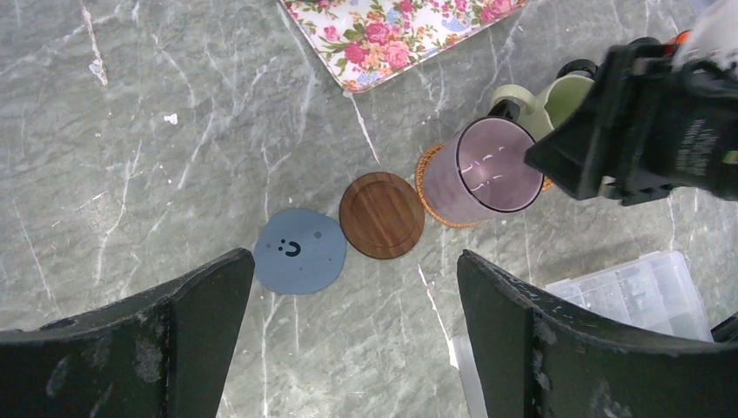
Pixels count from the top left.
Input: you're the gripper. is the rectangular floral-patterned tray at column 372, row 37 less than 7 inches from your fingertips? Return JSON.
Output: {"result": false}
